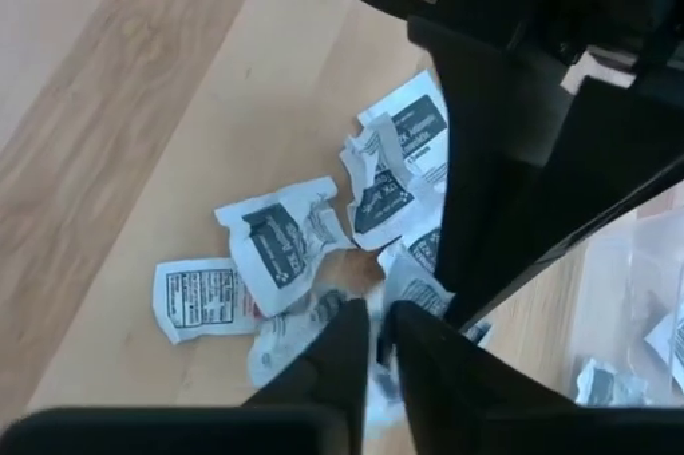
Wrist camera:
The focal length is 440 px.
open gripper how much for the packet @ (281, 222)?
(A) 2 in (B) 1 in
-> (A)
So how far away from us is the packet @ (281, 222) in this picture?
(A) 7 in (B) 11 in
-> (A)
